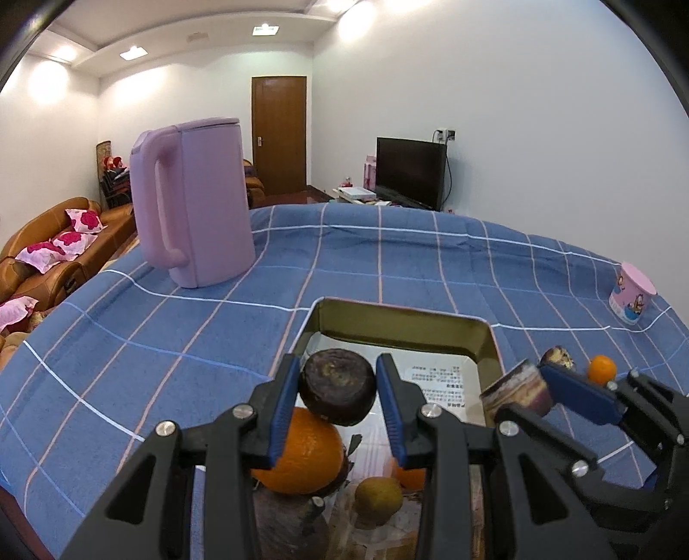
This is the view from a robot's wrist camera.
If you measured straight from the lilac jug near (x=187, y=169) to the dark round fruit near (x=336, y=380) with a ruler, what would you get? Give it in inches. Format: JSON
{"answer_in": 10.9}

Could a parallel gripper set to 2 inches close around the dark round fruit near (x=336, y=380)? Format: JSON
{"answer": true}

